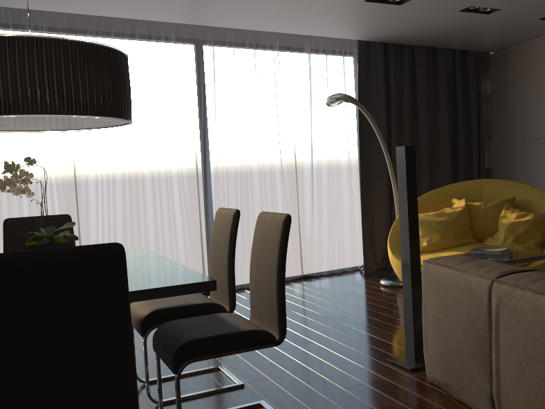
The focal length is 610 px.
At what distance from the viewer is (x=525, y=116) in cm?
664

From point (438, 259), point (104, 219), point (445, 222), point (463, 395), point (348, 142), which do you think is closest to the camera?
point (463, 395)

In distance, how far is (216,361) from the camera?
12.7 ft

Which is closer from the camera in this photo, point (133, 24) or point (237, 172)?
point (133, 24)

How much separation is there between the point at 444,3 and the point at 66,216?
11.1 ft

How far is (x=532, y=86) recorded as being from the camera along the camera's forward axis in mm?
6498

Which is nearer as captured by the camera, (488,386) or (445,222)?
(488,386)

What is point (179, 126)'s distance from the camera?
593cm

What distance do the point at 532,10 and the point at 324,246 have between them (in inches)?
126

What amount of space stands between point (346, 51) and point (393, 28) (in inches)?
42.9

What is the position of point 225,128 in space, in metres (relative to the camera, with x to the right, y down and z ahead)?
(-0.46, -0.76, 6.19)

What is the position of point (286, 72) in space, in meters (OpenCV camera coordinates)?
(0.15, -1.39, 6.43)

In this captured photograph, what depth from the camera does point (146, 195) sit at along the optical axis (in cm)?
583

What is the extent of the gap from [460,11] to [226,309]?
3.49 m

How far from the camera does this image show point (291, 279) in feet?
21.4

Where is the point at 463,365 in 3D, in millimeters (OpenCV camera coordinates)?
(863, 729, 2684)

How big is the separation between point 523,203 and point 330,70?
2.65m

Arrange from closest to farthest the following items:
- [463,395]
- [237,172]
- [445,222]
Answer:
1. [463,395]
2. [445,222]
3. [237,172]

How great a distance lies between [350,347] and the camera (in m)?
3.92

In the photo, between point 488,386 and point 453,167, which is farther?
point 453,167

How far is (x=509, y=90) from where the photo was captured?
22.7ft

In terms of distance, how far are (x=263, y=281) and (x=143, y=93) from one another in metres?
3.40

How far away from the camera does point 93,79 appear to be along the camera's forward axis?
259 cm
